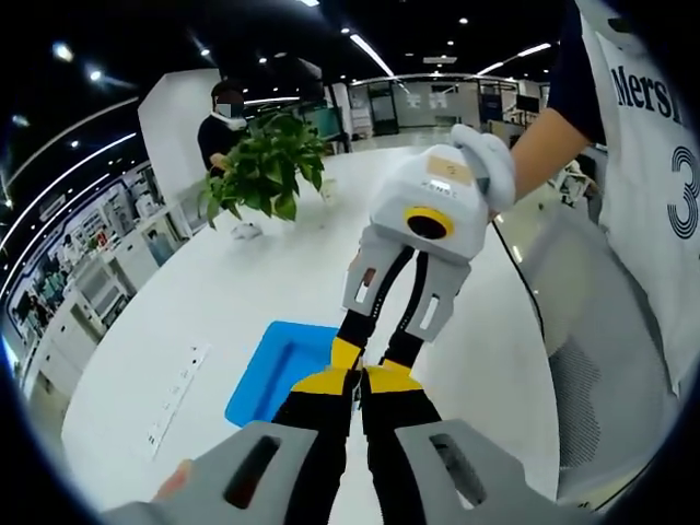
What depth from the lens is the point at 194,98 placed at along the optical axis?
1.600 metres

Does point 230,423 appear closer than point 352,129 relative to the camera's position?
Yes

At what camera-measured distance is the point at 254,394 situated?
256 millimetres

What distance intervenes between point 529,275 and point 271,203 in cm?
59.7

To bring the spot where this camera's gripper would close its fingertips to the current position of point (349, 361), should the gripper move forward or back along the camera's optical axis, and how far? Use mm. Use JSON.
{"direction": "forward", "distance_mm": 33}

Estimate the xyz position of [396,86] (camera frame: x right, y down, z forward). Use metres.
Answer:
(1.156, -4.744, 4.795)

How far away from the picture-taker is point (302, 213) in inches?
30.52

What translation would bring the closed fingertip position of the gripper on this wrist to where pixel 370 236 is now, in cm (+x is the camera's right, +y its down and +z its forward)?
(0.9, -7.8, 5.6)

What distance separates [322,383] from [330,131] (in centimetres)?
182.5

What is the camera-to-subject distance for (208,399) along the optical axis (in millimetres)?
267

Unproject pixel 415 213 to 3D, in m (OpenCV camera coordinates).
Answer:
(0.032, -0.025, 0.114)

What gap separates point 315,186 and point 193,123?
2.478 meters

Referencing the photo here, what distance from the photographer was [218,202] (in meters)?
0.496

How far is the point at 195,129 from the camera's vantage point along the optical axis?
5.990ft

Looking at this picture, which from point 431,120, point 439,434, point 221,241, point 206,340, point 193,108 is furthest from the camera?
point 431,120

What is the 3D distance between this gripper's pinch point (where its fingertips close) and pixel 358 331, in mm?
40

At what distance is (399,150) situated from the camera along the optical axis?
4.663 feet

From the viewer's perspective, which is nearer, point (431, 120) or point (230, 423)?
point (230, 423)

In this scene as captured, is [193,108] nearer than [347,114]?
Yes

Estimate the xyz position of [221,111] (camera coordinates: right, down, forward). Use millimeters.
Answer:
(-804, -925, 1000)

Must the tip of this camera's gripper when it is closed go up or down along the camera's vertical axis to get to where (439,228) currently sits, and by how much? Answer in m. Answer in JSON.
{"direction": "up", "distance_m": 0.077}

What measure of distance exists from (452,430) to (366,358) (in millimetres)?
271

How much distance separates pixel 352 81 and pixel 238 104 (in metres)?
5.653

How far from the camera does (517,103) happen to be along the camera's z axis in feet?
9.329

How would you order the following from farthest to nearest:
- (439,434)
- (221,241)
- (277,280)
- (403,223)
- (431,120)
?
1. (431,120)
2. (221,241)
3. (277,280)
4. (403,223)
5. (439,434)

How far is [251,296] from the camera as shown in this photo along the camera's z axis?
1.520 feet

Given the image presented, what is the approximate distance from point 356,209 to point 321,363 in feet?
1.706
